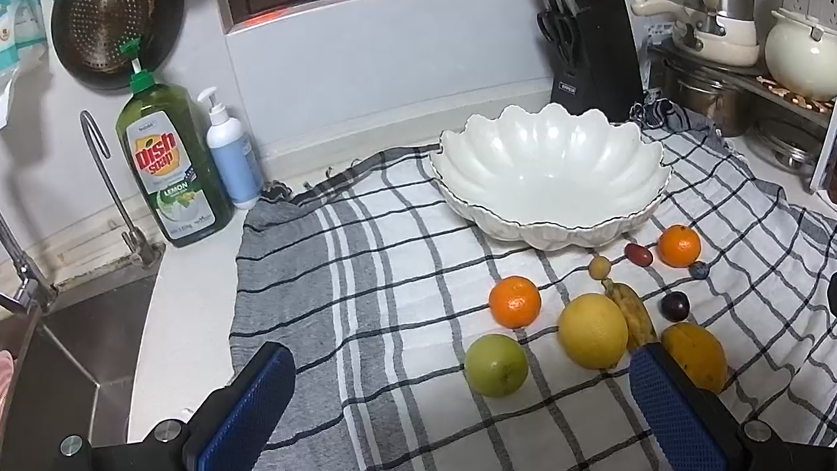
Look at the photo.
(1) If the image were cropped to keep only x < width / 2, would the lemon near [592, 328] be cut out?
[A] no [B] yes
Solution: B
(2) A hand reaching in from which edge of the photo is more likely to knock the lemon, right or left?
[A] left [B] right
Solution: B
